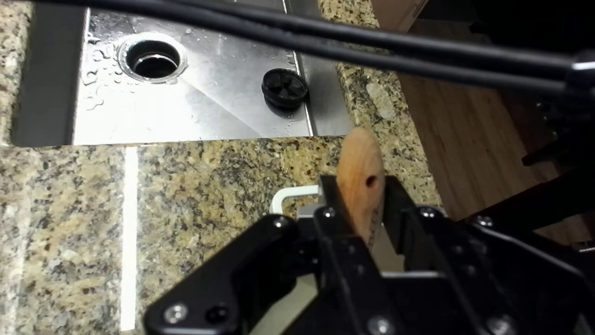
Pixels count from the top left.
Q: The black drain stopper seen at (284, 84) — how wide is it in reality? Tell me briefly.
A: 3.4in or so.
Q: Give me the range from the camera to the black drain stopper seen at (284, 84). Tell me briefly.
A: Close to 24.7in.
